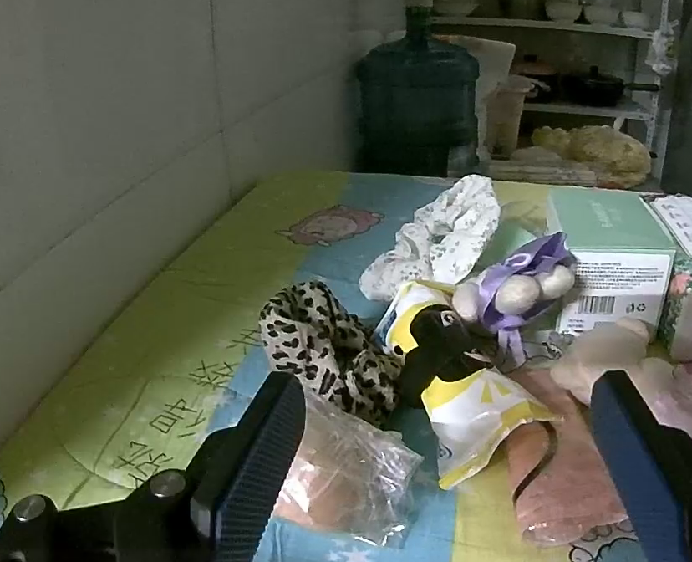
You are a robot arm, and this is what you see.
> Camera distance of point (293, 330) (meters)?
0.241 meters, roughly.
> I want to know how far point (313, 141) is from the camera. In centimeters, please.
80.6 centimeters or so.
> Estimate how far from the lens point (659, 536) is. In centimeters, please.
6.6 centimeters, roughly.
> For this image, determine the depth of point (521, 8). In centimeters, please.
Roughly 175.1 centimeters.
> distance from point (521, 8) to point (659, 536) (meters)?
It comes to 2.120 meters.
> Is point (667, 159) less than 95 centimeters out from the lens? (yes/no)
No
